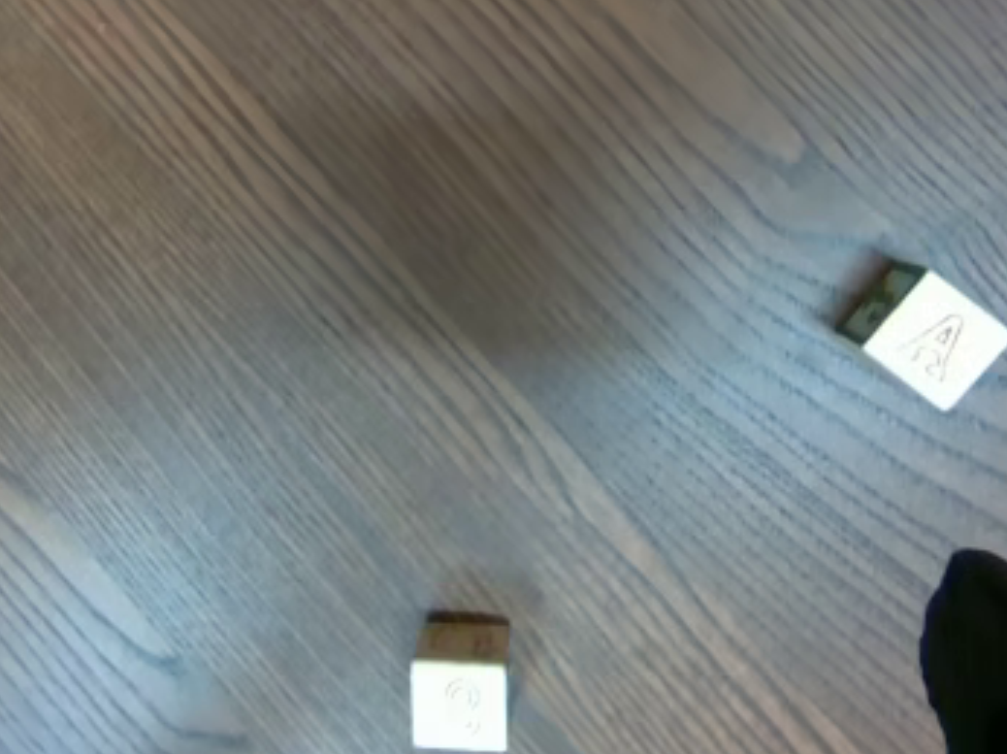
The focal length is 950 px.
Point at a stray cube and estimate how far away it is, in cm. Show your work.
Location: (458, 671)
Edges: (411, 685), (504, 685)
Apparent size = 504 − 411 = 93 px
True size ≈ 3.0 cm
Depth = focal length × true size / apparent size = 950 × 3.0 / 93 = 30.6 cm
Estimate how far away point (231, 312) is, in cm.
33.1
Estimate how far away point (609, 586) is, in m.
0.32
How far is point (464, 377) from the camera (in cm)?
32.0
